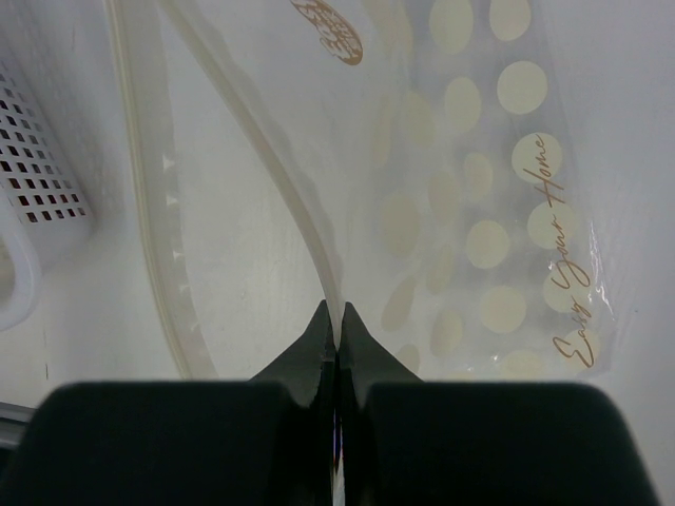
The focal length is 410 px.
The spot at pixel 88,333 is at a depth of 34.7 centimetres.
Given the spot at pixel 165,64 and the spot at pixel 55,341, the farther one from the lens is the spot at pixel 55,341.
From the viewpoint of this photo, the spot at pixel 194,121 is 28.7 centimetres away.
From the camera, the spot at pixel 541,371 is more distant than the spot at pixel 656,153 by 4.9 centimetres.
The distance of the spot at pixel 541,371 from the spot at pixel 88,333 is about 36.5 centimetres.
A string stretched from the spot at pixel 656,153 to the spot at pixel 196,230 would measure 31.0 centimetres.
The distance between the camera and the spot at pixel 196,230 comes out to 30.7 centimetres.
